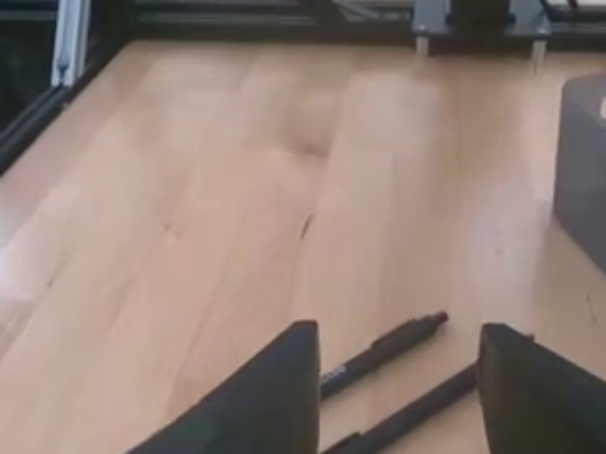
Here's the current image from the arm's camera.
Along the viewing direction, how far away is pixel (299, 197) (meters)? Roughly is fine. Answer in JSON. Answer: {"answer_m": 0.42}
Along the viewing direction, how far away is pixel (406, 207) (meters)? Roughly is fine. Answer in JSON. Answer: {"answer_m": 0.41}
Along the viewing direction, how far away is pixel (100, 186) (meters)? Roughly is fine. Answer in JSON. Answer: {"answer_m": 0.45}
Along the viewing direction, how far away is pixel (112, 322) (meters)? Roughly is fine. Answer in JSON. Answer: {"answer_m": 0.34}
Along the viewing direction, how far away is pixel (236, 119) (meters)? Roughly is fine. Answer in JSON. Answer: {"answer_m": 0.52}
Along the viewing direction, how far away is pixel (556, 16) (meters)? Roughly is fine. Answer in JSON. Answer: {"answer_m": 0.60}
